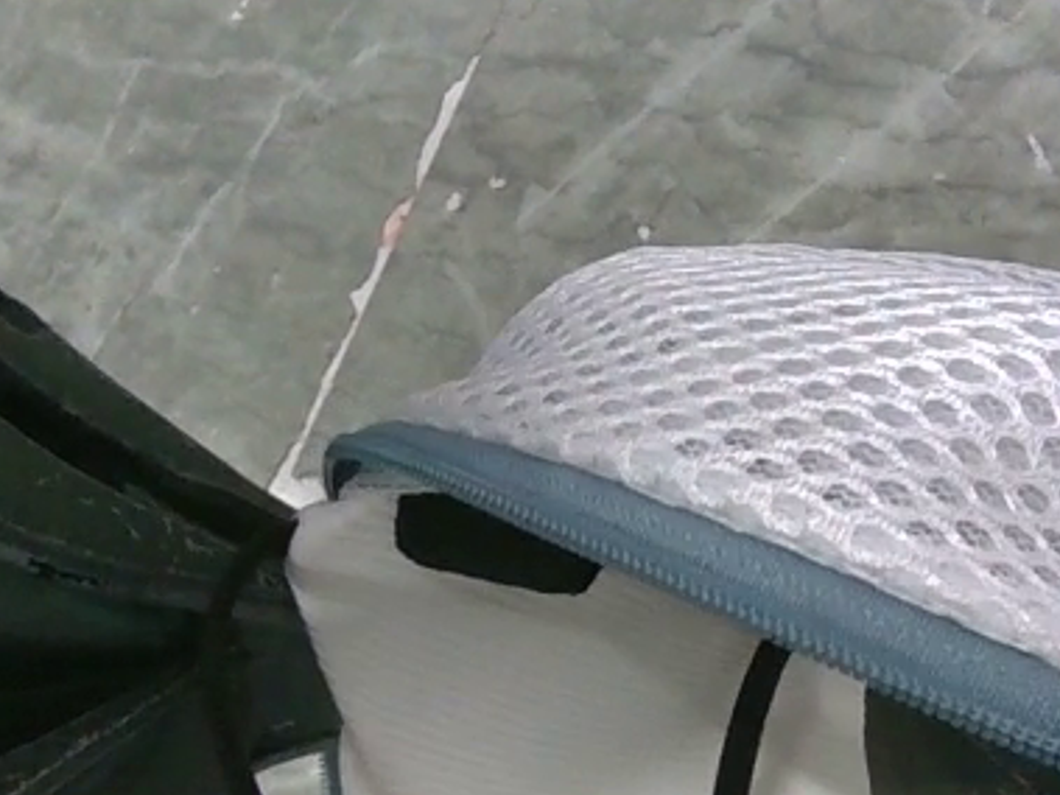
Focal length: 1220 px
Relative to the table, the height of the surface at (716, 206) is 0.000 meters.
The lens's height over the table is 0.201 meters.
